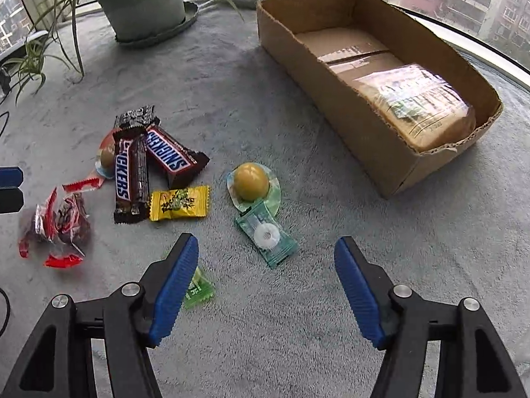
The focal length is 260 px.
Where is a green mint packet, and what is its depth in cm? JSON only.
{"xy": [258, 225], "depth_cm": 17.8}
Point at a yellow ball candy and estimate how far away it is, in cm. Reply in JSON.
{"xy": [252, 182], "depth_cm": 18.7}
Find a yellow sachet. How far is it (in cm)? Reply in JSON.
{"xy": [180, 202], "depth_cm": 18.9}
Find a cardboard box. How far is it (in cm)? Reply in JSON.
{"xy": [328, 36], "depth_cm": 30.2}
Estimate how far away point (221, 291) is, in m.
0.161
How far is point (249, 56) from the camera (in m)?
0.291
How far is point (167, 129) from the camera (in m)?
0.238
